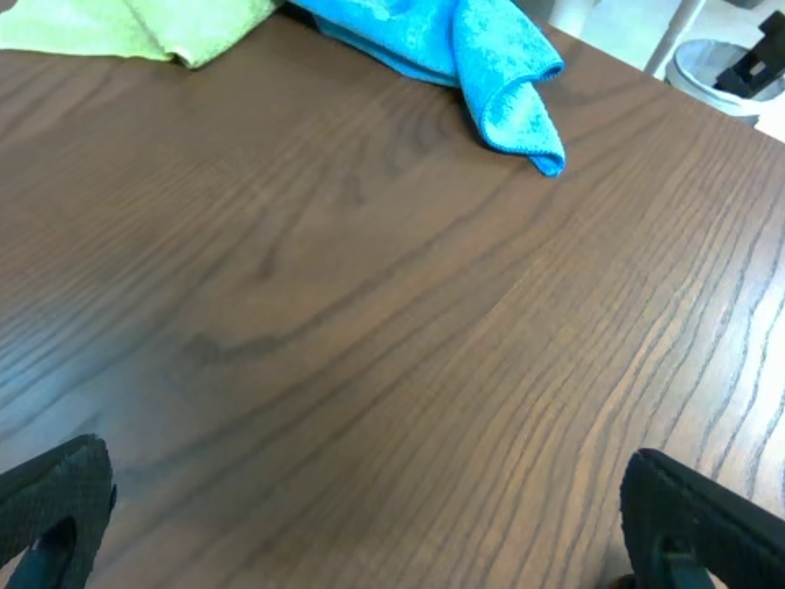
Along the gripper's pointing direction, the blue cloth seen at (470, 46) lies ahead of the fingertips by 30.8 cm.
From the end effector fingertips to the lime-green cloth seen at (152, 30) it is 37.1 cm.
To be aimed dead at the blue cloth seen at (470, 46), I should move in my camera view up.
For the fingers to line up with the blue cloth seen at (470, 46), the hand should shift 6.6 cm to the right.
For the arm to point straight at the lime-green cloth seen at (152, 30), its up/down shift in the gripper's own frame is 8.5 cm up.
